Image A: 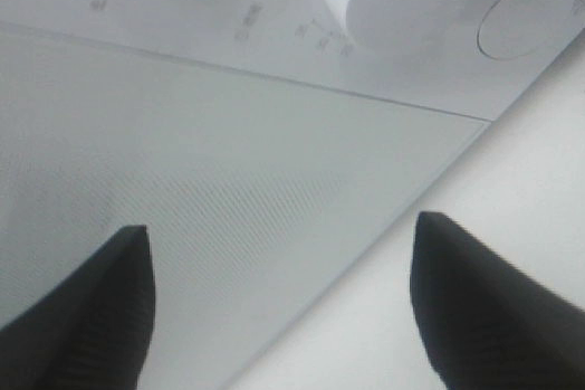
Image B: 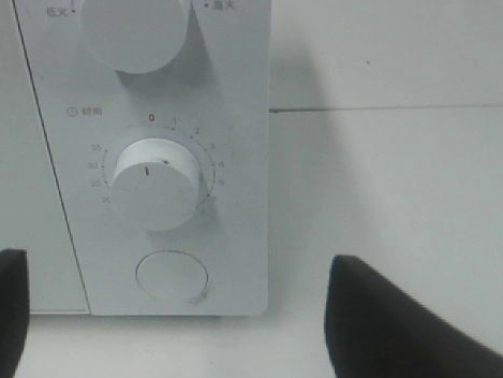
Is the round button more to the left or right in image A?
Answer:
right
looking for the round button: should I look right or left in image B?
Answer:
left
